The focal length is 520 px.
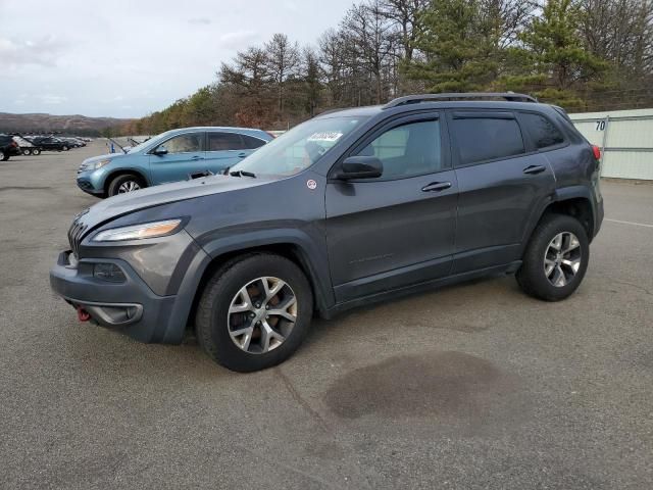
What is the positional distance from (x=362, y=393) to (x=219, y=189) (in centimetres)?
160

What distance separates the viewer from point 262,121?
169ft

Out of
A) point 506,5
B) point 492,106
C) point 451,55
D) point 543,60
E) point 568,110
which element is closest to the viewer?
point 492,106

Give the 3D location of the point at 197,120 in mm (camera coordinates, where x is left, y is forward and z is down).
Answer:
(16210, 64688, -15570)

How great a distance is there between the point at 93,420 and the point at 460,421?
203cm

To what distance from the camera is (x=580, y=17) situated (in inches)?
1006

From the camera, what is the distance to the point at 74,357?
3648 millimetres

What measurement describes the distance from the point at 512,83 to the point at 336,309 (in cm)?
2458

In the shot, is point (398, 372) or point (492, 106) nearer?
point (398, 372)

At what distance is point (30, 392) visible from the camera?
10.4ft

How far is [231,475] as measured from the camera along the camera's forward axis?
241cm

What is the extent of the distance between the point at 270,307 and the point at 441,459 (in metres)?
1.43

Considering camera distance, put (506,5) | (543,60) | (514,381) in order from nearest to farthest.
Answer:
(514,381), (543,60), (506,5)

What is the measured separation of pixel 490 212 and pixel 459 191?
385 millimetres

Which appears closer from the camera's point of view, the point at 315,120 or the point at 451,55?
the point at 315,120

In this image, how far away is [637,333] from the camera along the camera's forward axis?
3.99m

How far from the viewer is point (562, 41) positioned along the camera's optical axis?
81.3 feet

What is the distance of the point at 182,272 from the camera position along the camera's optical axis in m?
3.05

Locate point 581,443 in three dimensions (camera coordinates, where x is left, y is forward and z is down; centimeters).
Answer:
(-128, 259, 100)

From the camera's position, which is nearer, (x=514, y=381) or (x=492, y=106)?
(x=514, y=381)

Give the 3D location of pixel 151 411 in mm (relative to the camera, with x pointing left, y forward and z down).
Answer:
(1005, 2959, 958)

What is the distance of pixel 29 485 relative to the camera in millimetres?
2338

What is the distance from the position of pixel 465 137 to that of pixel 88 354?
130 inches
